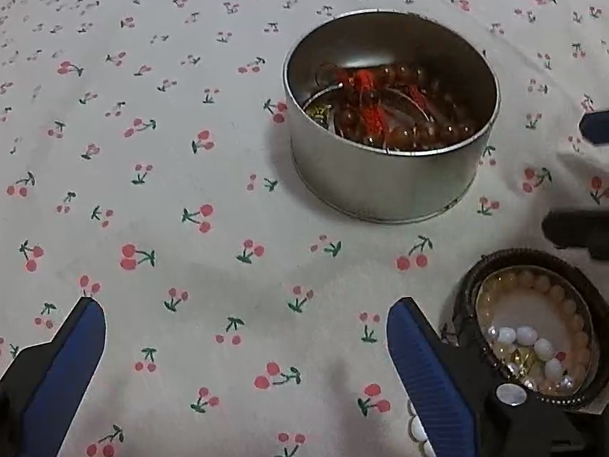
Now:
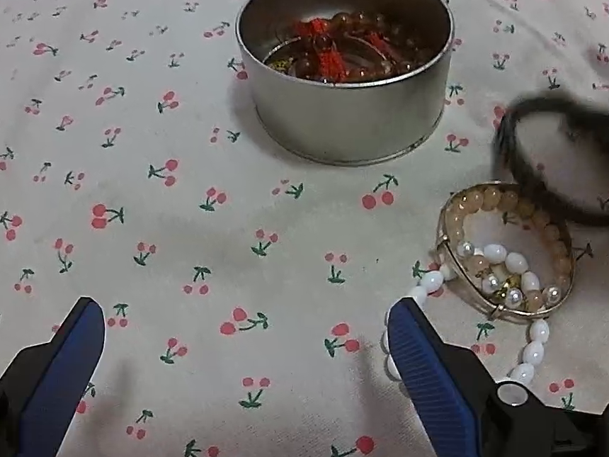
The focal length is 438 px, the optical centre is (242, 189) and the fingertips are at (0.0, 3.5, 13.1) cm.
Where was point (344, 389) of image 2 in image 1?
[375, 447]
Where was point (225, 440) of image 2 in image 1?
out of view
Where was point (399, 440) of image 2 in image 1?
out of view
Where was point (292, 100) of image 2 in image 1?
[335, 158]
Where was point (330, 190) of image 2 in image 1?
[366, 250]
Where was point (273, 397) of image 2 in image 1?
[307, 452]
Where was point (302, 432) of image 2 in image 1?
out of view
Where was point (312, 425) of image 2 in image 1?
out of view
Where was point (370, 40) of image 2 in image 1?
[410, 94]
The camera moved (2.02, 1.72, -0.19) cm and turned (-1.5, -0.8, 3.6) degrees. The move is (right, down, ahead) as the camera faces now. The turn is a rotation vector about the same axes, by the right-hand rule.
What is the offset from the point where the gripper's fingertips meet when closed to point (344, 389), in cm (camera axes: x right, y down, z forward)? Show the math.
Match in image 1: (375, 447)
Lens distortion: too large to triangulate
Depth by eye ~ 13.8 cm
Right of the camera ~ 3.5 cm
Down from the camera ~ 7.0 cm
From the fingertips = (right, down, depth) - fingertips = (3.5, 7.0, 13.8) - (0.0, 3.5, 13.1) = (3.5, 3.5, 0.7) cm
If I closed now, would that point be between the fingertips? no
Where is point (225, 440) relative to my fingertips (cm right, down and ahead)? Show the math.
Match in image 1: out of view, so can't triangulate
Depth by eye ~ 13.8 cm
Right of the camera ~ -0.6 cm
Down from the camera ~ 9.0 cm
From the fingertips = (right, down, depth) - fingertips = (-0.6, 9.0, 13.8) - (0.0, 3.5, 13.1) = (-0.6, 5.5, 0.7) cm
If I closed now, would that point be between the fingertips? no
